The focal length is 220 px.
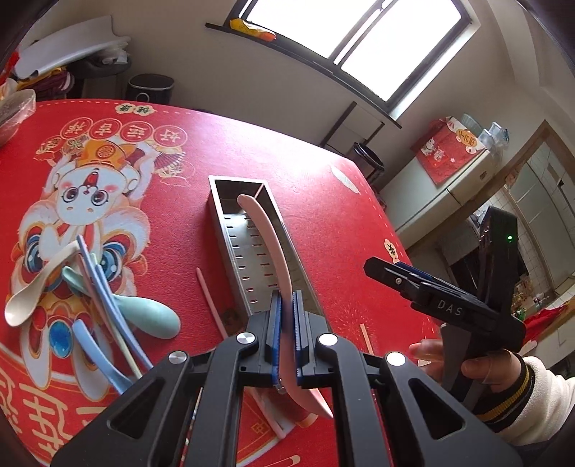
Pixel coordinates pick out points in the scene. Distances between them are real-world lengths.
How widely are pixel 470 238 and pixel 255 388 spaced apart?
3616mm

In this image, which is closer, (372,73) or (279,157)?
(279,157)

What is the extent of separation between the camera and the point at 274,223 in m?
0.32

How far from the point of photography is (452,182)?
130.0 centimetres

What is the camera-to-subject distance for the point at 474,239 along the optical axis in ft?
7.91

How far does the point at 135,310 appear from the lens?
172 millimetres

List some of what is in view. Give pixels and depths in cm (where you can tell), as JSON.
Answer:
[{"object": "long pink spoon", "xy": [268, 241]}, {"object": "pink chopstick", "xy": [208, 298], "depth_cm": 23.5}, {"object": "thin stick", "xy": [367, 338], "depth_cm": 31.9}, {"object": "steel perforated tray", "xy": [230, 230]}]

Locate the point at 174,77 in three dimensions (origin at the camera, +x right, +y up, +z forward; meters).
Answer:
(-0.575, 0.838, 0.806)

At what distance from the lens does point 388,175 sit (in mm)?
1931

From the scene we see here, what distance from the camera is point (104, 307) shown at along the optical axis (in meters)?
0.16

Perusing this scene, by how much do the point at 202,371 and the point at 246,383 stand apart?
16 mm

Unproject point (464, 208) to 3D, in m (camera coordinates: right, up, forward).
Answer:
(1.721, 0.290, 1.598)

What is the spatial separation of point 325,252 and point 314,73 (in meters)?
1.16

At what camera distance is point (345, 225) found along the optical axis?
471 mm

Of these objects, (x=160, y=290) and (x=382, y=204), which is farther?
(x=382, y=204)

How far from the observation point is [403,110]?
1345 millimetres

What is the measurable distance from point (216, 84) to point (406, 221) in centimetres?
169.6

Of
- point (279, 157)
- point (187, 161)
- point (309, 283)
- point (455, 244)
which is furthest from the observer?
point (455, 244)
